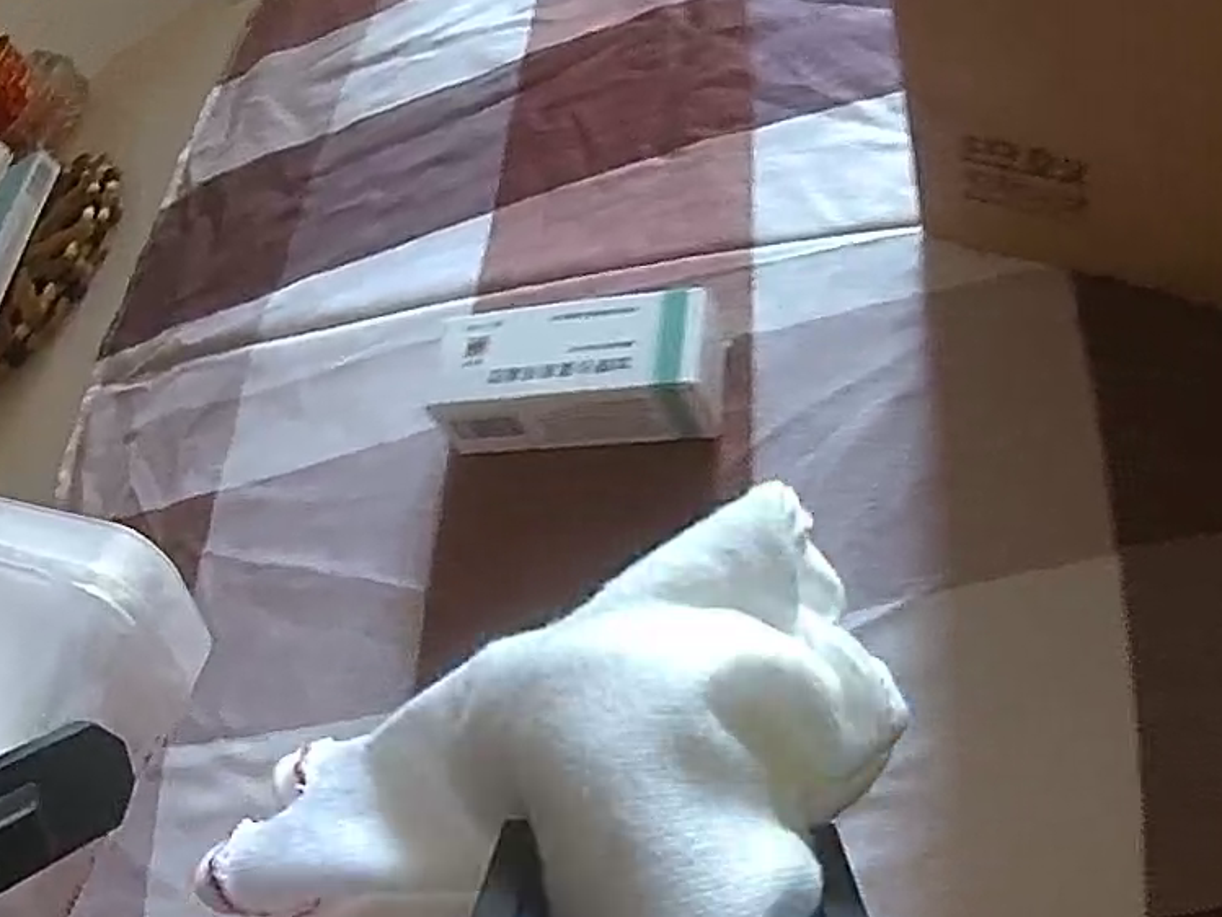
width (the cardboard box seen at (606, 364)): 2 inches
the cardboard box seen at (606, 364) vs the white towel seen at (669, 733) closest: the white towel
